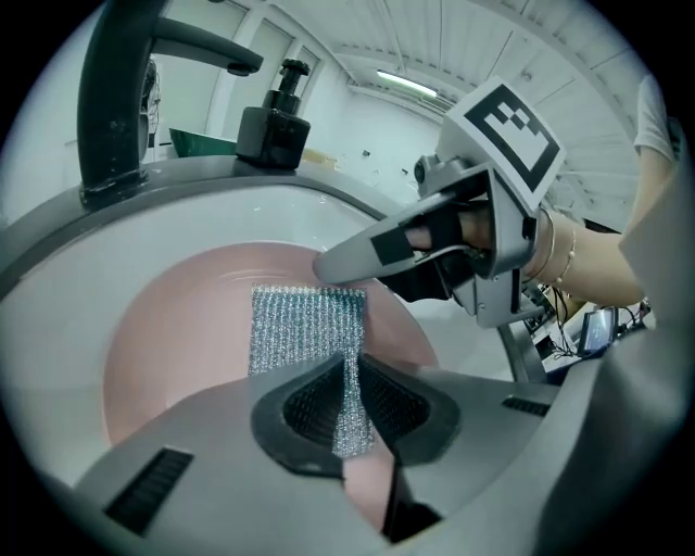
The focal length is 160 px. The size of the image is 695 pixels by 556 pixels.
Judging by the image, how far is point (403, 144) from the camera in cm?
312.5

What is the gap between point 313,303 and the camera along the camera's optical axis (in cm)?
12.4

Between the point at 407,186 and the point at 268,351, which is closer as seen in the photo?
the point at 268,351

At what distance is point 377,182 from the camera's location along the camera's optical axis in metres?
3.702

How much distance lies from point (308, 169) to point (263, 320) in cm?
24.1

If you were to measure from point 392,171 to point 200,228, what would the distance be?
4.370m

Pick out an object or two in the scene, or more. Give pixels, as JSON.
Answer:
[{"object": "mesh", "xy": [303, 326]}]

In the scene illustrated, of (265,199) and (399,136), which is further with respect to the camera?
(399,136)

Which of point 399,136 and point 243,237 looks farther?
point 399,136

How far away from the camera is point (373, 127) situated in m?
3.122

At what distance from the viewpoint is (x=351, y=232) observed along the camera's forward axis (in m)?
0.218

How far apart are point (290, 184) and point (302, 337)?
0.584ft

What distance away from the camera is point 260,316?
4.68 inches

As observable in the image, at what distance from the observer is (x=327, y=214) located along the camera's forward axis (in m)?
0.211

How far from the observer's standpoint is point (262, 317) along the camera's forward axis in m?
0.119

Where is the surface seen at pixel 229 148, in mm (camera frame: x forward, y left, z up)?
(1466, 1488, 1619)

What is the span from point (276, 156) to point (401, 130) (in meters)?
4.528

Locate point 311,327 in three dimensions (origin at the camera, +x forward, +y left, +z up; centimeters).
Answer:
(12.0, 2.8, -3.9)
